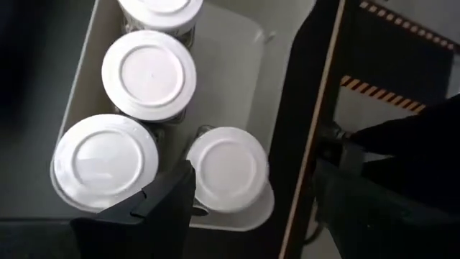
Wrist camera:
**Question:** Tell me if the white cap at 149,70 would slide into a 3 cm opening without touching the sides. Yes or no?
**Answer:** no

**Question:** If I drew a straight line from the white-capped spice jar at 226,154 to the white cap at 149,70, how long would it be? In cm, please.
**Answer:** It comes to 5.5 cm.

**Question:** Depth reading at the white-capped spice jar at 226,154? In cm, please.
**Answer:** Somewhere near 11.7 cm.

